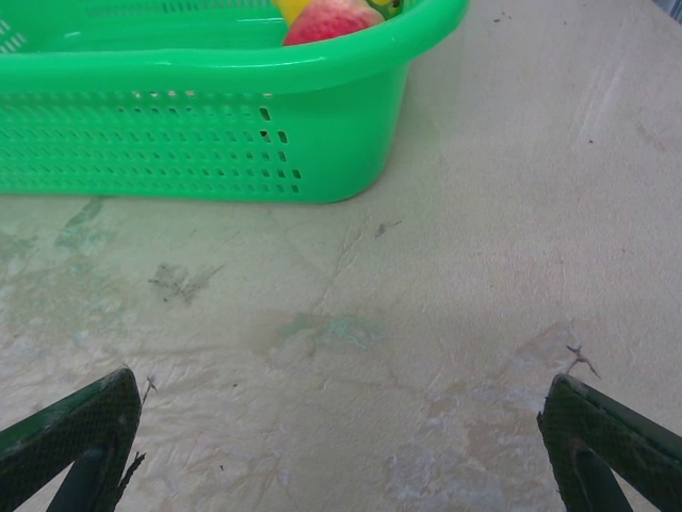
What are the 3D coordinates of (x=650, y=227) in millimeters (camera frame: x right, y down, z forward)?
(140, -11, 186)

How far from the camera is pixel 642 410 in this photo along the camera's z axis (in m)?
0.142

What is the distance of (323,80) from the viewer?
12.4cm

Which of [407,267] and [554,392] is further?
[407,267]

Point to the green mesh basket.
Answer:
(213, 139)

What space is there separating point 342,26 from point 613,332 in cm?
19.7

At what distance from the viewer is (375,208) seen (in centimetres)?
21.2

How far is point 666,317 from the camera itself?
6.31 inches

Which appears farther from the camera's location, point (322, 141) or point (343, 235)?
point (343, 235)

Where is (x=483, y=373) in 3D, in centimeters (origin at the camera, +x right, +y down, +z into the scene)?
(5.4, 4.5, 15.5)

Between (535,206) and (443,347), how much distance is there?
0.291ft

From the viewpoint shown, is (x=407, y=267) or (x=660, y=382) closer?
(x=660, y=382)

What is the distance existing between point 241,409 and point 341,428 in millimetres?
39

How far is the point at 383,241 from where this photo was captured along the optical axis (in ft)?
0.652

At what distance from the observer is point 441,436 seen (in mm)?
144

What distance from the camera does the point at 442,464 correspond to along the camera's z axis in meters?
0.139

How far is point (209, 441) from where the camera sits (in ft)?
0.498

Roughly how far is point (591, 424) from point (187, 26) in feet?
1.304
